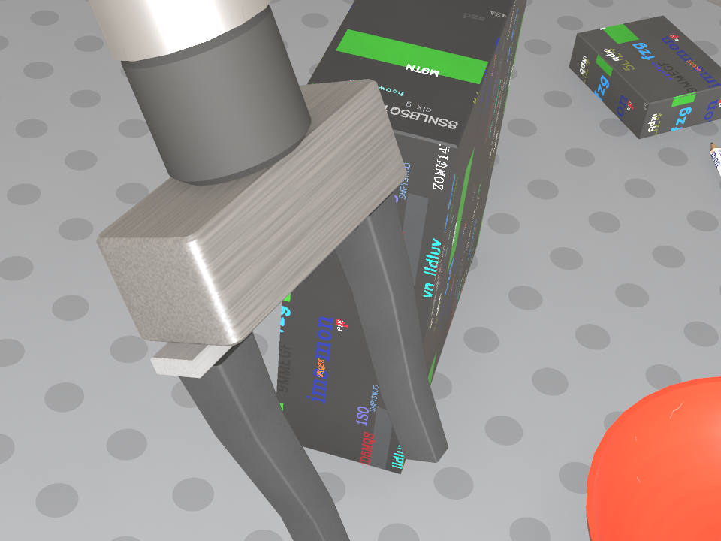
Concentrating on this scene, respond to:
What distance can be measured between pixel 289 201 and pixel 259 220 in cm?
1.4

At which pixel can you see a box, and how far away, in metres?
(649, 75), 0.781 metres

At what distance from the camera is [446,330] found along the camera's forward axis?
2.062 feet

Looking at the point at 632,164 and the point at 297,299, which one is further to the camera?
the point at 632,164

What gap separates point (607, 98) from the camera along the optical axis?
2.614 ft

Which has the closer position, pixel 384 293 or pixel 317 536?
pixel 317 536

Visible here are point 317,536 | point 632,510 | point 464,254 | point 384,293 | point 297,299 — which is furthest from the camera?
point 464,254

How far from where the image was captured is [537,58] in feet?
2.736

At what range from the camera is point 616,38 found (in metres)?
0.809

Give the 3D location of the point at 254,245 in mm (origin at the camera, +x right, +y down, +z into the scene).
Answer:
(-29, -7, 344)

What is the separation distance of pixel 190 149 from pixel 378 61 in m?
0.151

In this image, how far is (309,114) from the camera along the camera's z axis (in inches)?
14.94

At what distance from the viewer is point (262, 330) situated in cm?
63.5

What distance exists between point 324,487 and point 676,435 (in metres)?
0.244

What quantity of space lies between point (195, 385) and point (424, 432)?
0.105m

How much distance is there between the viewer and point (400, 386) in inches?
16.93

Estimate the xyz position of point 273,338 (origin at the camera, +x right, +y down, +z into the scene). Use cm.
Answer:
(-4.4, 3.4, 63.1)

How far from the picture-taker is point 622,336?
653 millimetres
